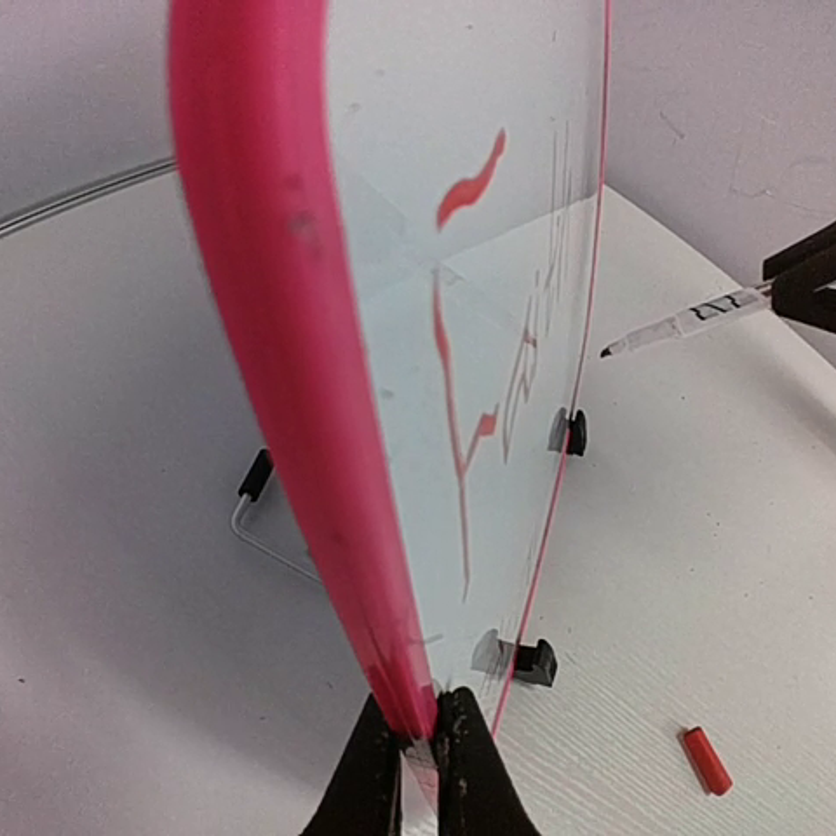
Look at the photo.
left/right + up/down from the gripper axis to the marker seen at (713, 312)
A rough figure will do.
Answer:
right: 11 cm / up: 3 cm
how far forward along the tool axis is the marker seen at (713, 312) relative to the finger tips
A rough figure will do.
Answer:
about 13 cm
